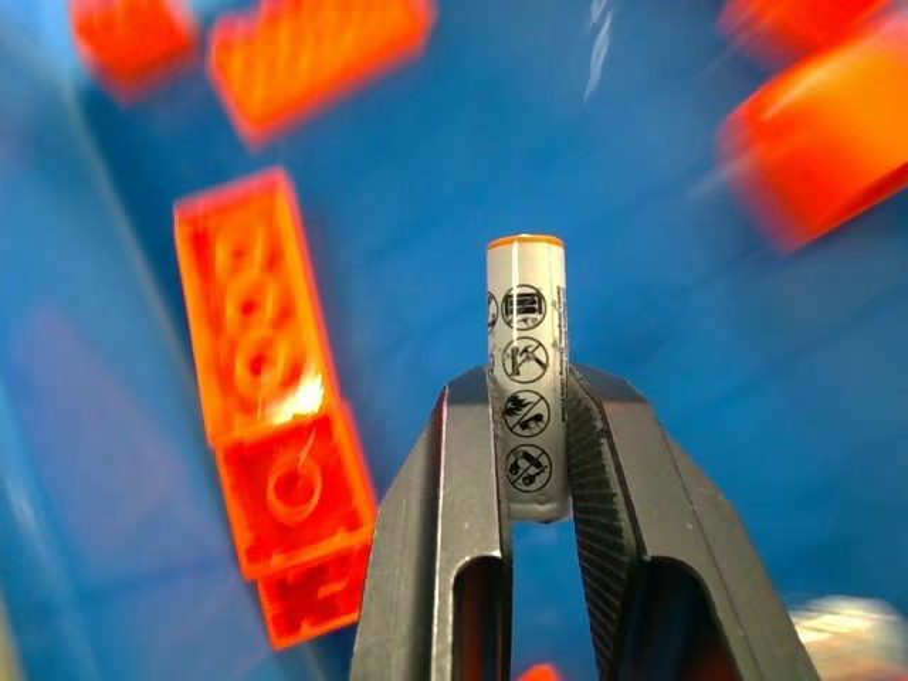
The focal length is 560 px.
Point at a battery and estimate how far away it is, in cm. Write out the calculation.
Location: (525, 266)
Opposite edges: (524, 234), (532, 519)
Size in the image = sqrt((532 - 524)^2 + (519 - 234)^2) = 285 px
Physical size: about 4.9 cm
Distance = focal length * physical size / size in the image = 560 * 4.9 / 285 = 9.6 cm
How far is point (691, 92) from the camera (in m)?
0.15
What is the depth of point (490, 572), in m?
0.06
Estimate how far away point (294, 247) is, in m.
0.14
